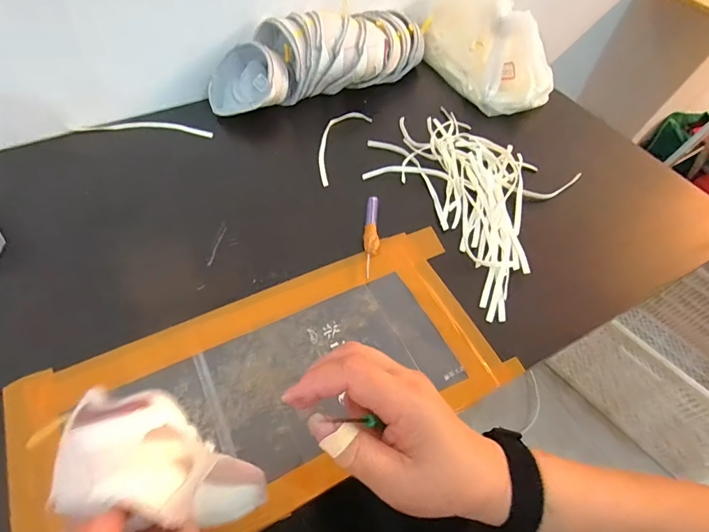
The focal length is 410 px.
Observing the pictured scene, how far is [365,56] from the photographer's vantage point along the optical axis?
2.008 ft

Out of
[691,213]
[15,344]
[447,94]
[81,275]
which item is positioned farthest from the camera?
[447,94]

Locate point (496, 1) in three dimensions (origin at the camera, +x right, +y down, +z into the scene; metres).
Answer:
(0.231, -0.430, 0.659)

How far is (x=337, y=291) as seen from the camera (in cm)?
44.9

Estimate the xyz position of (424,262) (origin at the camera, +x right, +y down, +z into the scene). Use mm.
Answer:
(83, -5, 481)

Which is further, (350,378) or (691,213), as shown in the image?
(691,213)

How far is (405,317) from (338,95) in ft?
1.391

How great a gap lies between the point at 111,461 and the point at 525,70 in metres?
0.708

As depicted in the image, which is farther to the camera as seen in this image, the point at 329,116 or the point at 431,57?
the point at 431,57

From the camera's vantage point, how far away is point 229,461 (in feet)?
0.922

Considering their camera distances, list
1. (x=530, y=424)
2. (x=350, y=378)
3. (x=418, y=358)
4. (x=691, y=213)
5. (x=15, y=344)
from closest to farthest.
(x=350, y=378) < (x=418, y=358) < (x=15, y=344) < (x=691, y=213) < (x=530, y=424)

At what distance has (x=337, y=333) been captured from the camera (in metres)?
0.422

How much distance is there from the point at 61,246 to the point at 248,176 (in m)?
0.261

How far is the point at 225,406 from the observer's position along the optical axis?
0.374 meters

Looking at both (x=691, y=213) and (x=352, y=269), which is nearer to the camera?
(x=352, y=269)

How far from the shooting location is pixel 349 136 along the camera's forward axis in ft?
1.999

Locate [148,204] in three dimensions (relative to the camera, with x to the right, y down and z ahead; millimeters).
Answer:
(-298, -88, 586)

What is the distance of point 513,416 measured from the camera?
3.608ft

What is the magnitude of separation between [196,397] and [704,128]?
6.317 feet

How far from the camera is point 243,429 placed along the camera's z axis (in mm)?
363

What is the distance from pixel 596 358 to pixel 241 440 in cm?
113.2

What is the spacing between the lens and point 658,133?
1.699 meters

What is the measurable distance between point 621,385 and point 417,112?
97.8 cm
